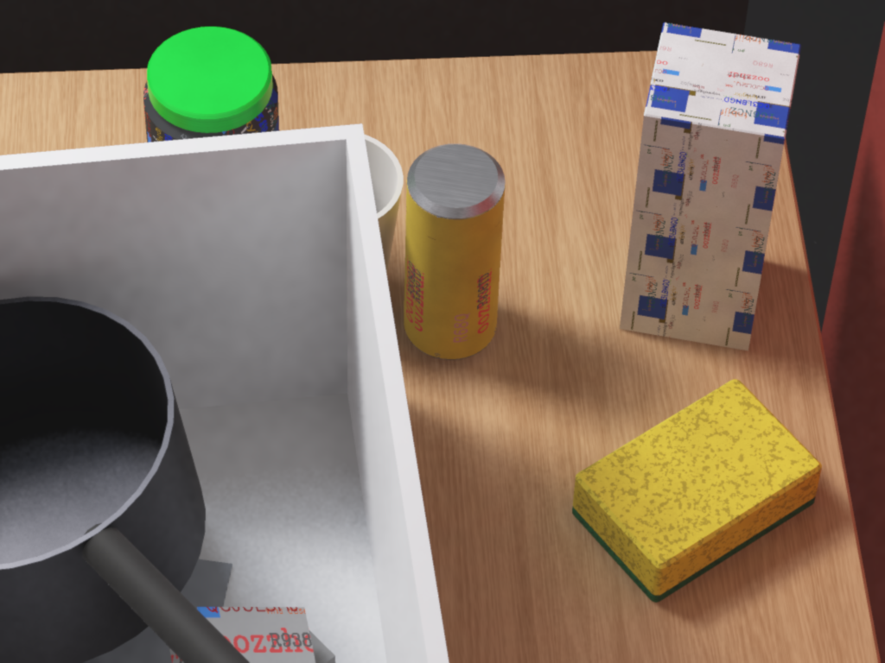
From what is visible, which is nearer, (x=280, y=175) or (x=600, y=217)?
(x=280, y=175)

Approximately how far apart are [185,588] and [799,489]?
335 millimetres

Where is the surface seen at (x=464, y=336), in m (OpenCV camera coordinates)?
(0.012, 0.003, 1.675)

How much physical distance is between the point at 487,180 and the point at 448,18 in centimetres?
39.3

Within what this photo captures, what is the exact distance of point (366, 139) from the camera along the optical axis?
165.5cm

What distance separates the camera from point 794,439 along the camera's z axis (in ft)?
5.324

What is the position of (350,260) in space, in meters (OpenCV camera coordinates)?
(-0.048, -0.037, 1.555)

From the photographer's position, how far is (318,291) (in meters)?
1.599

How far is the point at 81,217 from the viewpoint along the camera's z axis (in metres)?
1.524

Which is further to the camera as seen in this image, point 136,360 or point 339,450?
point 339,450

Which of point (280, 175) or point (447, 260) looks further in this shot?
point (447, 260)

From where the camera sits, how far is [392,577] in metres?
1.474

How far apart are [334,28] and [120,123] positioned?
227 millimetres

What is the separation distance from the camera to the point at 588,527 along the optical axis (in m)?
1.623

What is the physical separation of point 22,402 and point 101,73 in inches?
11.87

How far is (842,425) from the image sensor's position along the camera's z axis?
80.53 inches

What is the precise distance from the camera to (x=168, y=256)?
155.9 cm
